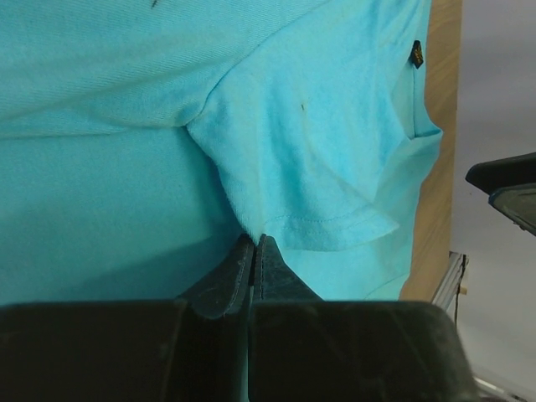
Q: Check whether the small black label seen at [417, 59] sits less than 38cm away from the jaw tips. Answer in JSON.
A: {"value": true}
